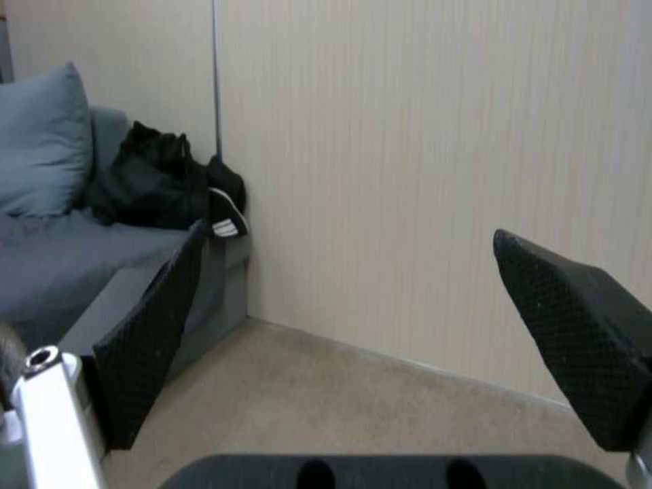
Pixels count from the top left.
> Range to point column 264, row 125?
1030 millimetres
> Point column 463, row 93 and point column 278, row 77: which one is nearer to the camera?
point column 463, row 93
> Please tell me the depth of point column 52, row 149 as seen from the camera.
1093 millimetres
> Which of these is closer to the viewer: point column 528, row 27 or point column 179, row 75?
point column 528, row 27
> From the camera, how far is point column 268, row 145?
1033 millimetres
